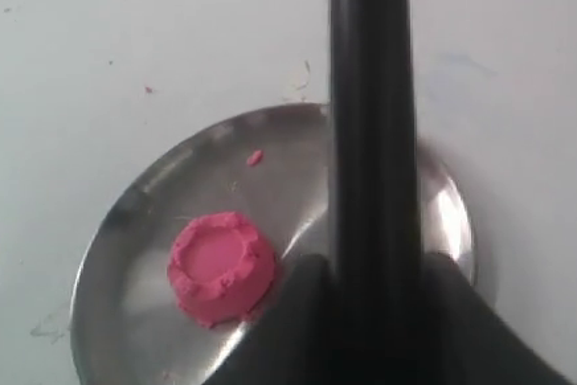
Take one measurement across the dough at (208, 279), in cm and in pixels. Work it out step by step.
Actual size ≈ 6.6 cm
Opposite edges: (180, 307), (258, 230)
Apparent size = √((258 − 180)² + (307 − 230)²) = 110 px
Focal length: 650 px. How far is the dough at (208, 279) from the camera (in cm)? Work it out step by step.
Depth = focal length × actual size ÷ apparent size = 650 × 6.6 ÷ 110 = 39.0 cm
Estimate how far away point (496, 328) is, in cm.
7.9
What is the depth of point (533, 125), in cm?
47.4
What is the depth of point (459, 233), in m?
0.418
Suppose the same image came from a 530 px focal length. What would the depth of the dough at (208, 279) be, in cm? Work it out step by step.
Depth = focal length × actual size ÷ apparent size = 530 × 6.6 ÷ 110 = 31.8 cm
